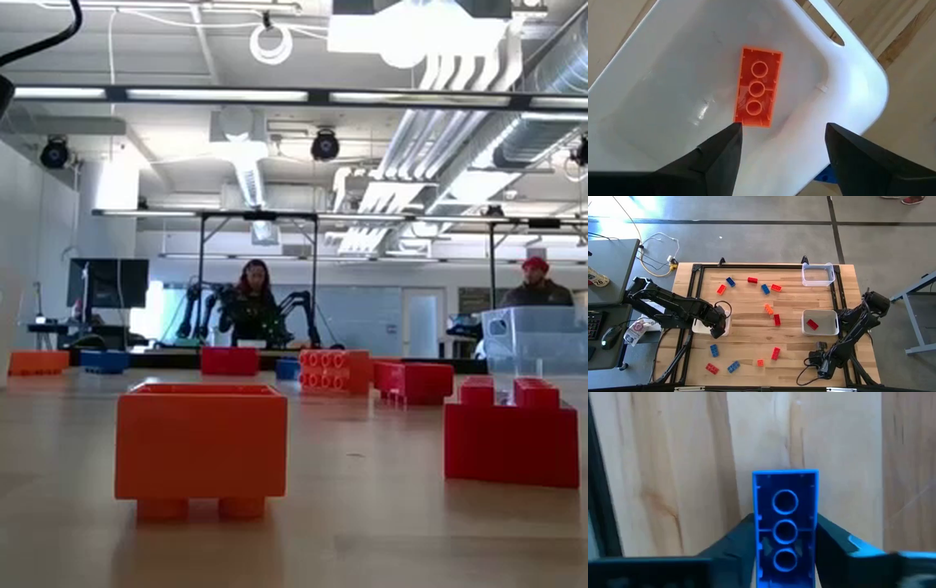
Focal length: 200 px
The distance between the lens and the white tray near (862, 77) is 132mm.
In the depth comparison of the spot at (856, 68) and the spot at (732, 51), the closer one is the spot at (856, 68).
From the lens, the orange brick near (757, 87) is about 164mm away.
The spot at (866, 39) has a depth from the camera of 181mm.
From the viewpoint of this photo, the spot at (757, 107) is 169mm away.
